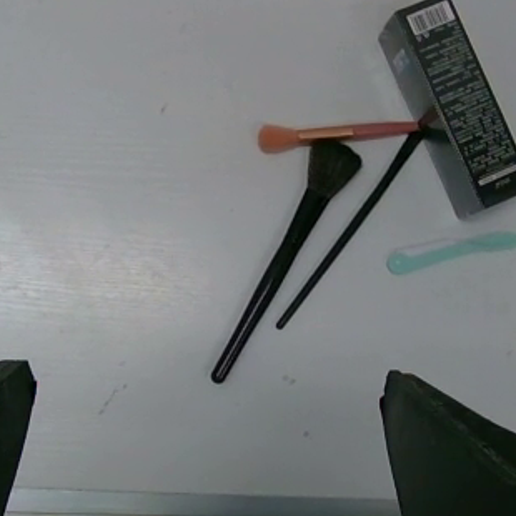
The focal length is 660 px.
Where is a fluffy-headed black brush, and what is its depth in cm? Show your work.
Location: (335, 163)
Edges: (223, 382), (342, 143)
Apparent span = sqrt((342 - 223)**2 + (382 - 143)**2) = 267 px
Real span ~ 18.8 cm
Depth = focal length * real span / apparent span = 660 * 18.8 / 267 = 46.5 cm
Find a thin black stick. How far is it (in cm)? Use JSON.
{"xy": [413, 142], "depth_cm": 47.5}
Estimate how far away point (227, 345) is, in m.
0.463
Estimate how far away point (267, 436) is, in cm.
46.5
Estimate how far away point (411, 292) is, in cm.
47.5
